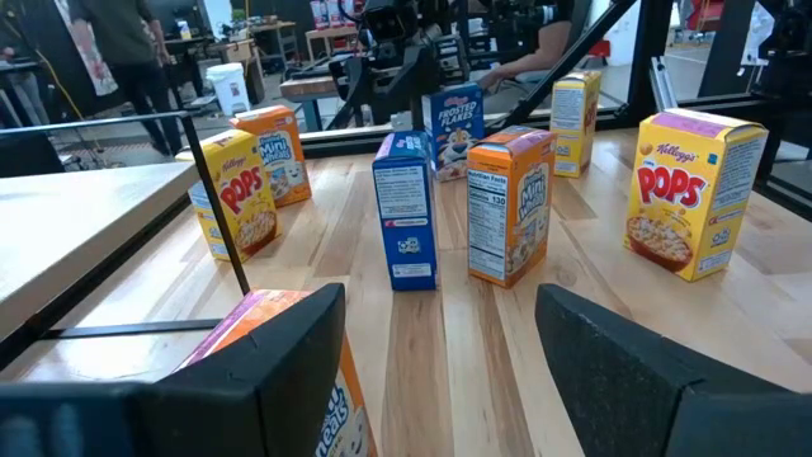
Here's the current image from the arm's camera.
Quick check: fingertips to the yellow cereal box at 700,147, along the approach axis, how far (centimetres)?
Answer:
20.6cm in the pointing direction.
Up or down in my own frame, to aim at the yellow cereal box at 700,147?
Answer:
Up, in its own frame.
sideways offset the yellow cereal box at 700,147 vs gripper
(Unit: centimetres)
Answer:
Around 20.4cm right.
